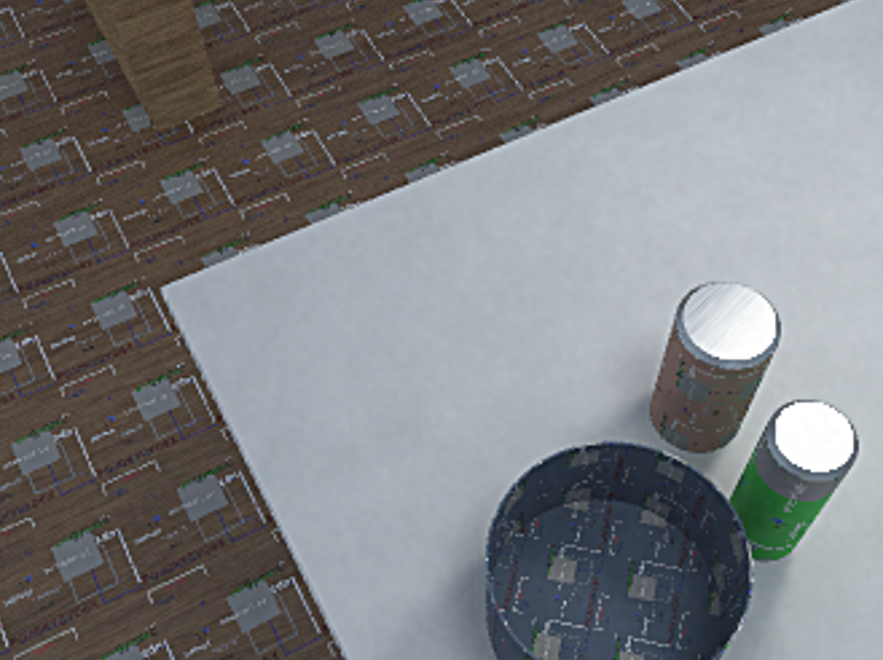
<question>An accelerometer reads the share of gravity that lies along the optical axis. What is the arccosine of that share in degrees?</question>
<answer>34 deg</answer>
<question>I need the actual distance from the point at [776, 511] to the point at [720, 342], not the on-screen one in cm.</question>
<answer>10.9 cm</answer>
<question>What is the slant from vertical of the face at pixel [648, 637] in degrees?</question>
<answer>90 deg</answer>
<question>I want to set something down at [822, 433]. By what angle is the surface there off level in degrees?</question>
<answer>0 deg</answer>
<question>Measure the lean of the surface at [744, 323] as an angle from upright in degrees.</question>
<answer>90 deg</answer>
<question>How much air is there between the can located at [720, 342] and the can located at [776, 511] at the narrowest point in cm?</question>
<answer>3.6 cm</answer>
